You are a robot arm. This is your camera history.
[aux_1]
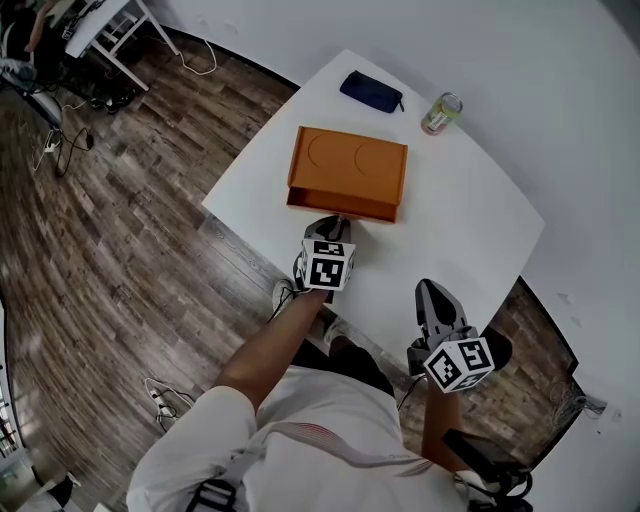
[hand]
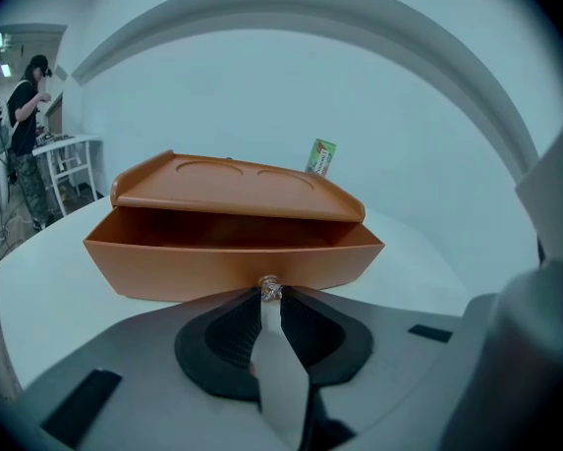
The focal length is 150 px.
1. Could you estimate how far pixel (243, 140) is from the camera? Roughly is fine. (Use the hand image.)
53cm
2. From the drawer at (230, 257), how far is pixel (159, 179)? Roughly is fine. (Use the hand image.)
11cm
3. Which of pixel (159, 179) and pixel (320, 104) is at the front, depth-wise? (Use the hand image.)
pixel (159, 179)
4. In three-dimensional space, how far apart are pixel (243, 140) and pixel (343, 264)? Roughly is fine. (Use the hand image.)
58cm
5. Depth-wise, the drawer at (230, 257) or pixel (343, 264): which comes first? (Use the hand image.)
the drawer at (230, 257)
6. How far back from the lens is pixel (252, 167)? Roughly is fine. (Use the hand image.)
19cm
